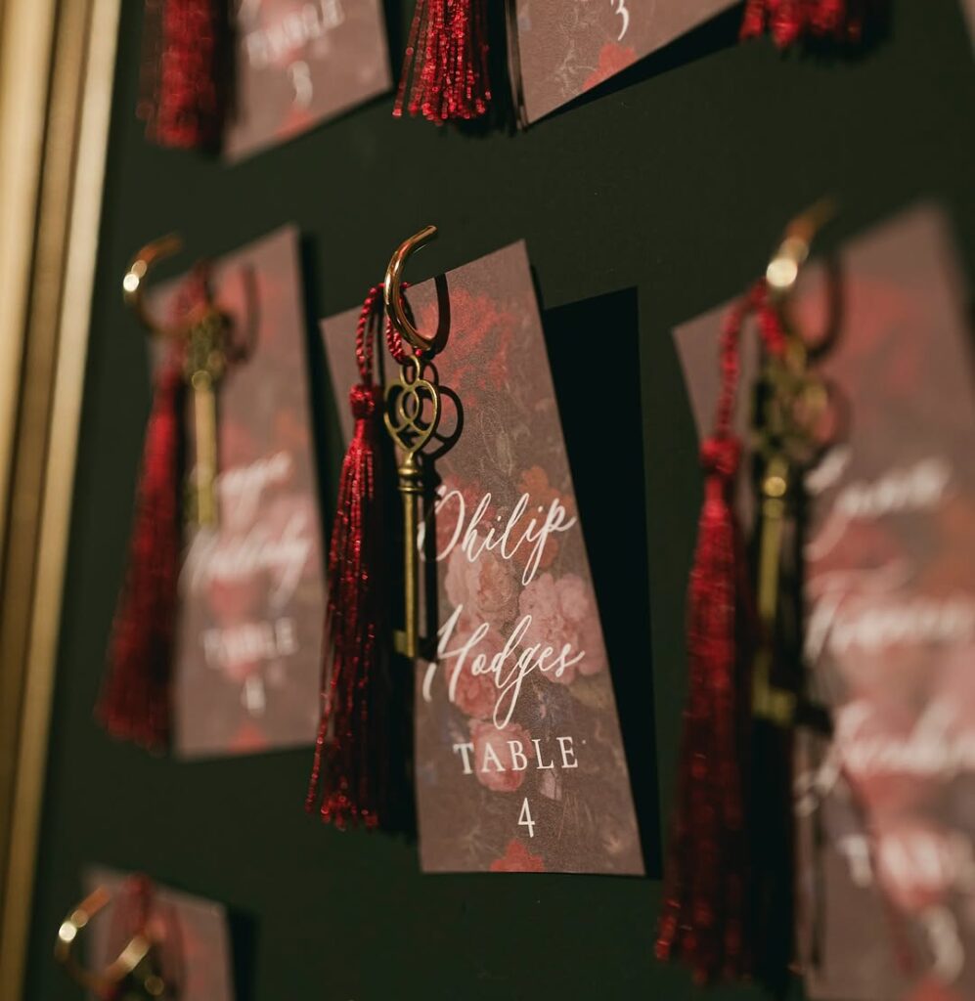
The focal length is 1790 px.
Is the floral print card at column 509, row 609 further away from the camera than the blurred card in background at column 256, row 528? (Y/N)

N.

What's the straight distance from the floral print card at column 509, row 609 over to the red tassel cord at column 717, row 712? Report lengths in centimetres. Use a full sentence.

The straight-line distance between the floral print card at column 509, row 609 and the red tassel cord at column 717, row 712 is 5.8 cm.

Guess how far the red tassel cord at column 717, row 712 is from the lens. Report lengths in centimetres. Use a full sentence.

The z-distance from the camera to the red tassel cord at column 717, row 712 is 32.7 cm.

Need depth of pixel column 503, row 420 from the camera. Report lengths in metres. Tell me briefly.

Pixel column 503, row 420 sits 0.366 m from the camera.

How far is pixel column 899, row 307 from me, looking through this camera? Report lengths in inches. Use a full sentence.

From the viewpoint of this photo, pixel column 899, row 307 is 12.3 in away.

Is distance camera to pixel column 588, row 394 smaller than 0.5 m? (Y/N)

Y.

